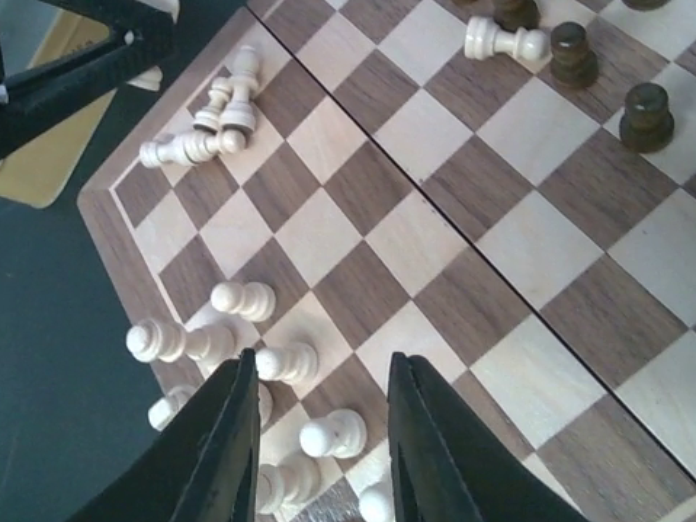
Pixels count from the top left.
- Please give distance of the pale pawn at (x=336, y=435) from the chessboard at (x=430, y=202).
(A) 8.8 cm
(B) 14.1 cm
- A
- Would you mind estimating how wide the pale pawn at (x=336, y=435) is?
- 1.4 cm
